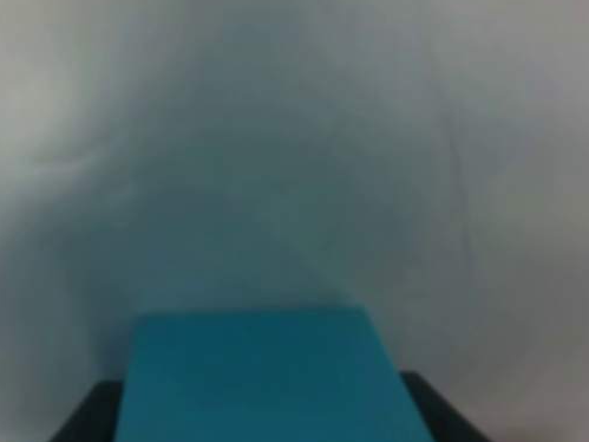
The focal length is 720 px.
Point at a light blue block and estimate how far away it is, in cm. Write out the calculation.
Position in the image: (279, 411)
Opposite edges: (120, 412), (417, 412)
Size in pixels = 417 - 120 = 297 px
Real size ≈ 4.5 cm
Depth = focal length · real size / size in pixels = 720 · 4.5 / 297 = 10.9 cm
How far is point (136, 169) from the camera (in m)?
0.127
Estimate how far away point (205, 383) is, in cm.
11.5
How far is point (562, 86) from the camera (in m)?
0.129
